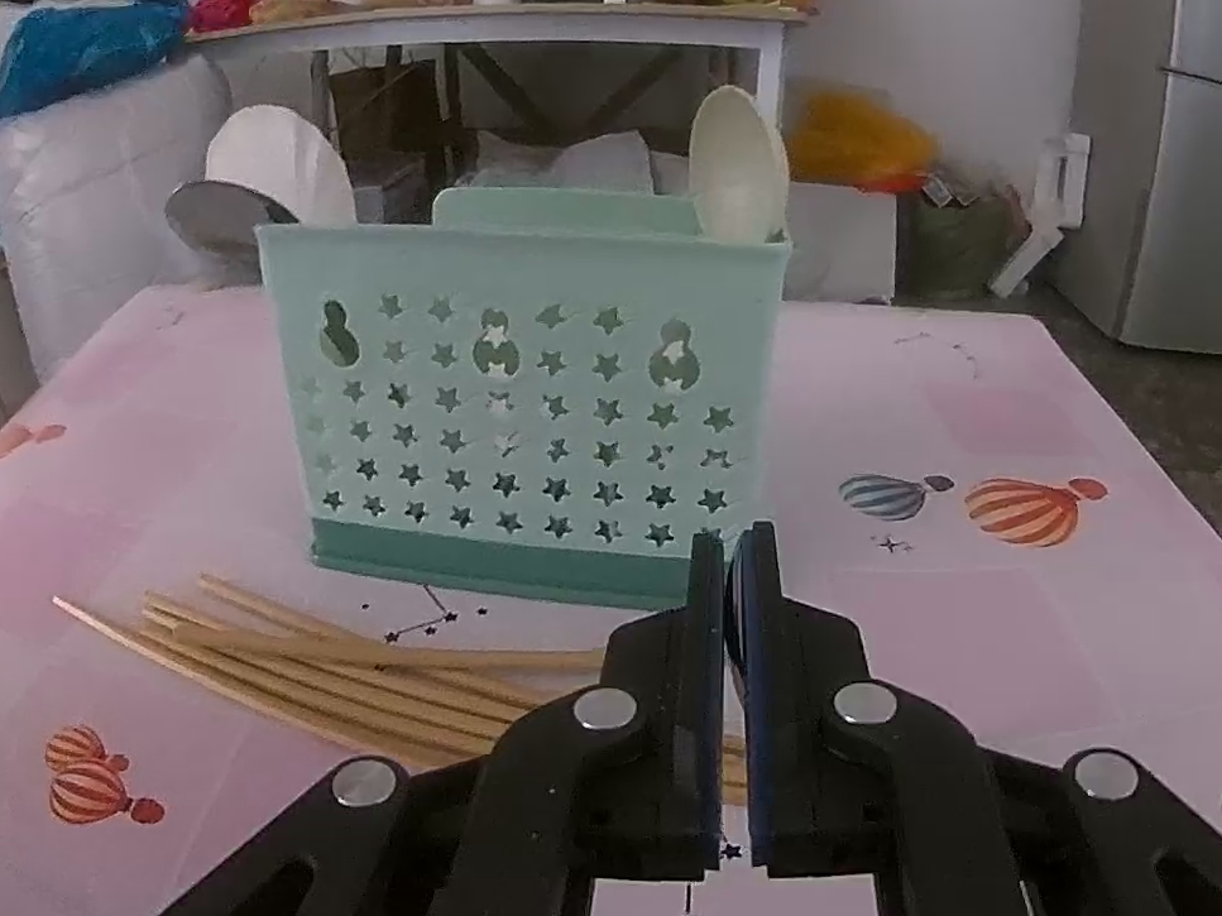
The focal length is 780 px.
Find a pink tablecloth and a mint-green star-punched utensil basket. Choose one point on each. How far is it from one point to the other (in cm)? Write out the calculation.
Pink tablecloth: at (988, 670), depth ≈ 26.1 cm
Mint-green star-punched utensil basket: at (533, 403), depth ≈ 25.3 cm
Difference in the image plane ≈ 18.9 cm
Depth difference = 26.1 − 25.3 = 0.8 cm
Distance = √(difference in the image plane² + depth difference²) = √(18.9² + 0.8²) = 18.9 cm
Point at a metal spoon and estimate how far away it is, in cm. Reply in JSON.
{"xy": [211, 220], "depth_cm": 22.3}
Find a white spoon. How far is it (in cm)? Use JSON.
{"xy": [739, 168], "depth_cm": 25.0}
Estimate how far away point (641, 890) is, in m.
0.174
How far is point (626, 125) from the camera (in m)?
1.992
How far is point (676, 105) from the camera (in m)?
1.960
